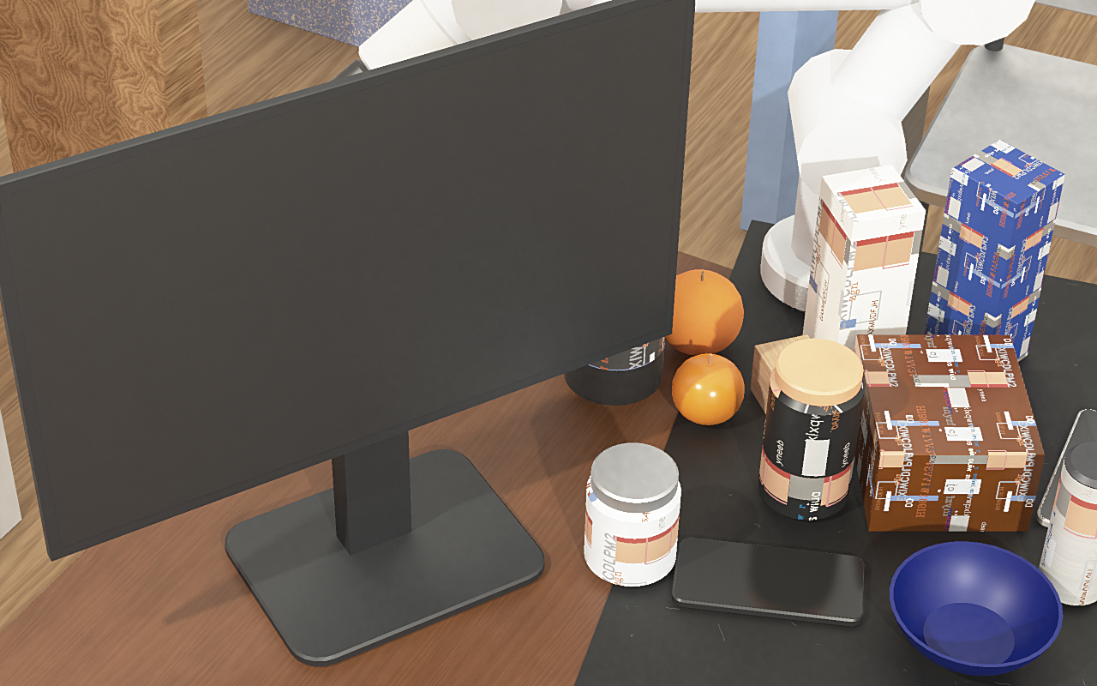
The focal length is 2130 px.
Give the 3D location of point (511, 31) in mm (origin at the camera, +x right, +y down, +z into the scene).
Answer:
(-26, -214, 1468)

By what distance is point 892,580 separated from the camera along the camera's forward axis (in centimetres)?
164.1

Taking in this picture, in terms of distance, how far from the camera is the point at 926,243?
142.11 inches

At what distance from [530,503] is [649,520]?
0.155 meters

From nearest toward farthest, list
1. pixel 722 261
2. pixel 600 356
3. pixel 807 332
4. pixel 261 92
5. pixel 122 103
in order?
pixel 600 356 < pixel 807 332 < pixel 122 103 < pixel 722 261 < pixel 261 92

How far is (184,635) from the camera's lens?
164.3 cm

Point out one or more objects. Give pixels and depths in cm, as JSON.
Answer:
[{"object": "jar", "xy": [811, 429], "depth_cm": 168.0}]

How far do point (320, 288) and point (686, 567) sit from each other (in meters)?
0.395

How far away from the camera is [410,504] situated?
5.579ft

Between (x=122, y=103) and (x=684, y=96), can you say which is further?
(x=122, y=103)

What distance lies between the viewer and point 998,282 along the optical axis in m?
1.812

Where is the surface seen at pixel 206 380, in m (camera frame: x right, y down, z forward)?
(-0.240, 0.026, 1.499)

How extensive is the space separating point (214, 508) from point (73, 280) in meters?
0.403

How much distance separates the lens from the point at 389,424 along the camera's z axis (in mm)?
1621

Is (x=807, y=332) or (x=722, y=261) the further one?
(x=722, y=261)

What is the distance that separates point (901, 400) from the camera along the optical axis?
173.7 cm

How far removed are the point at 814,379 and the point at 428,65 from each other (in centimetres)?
42.8

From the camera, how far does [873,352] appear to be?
1784mm
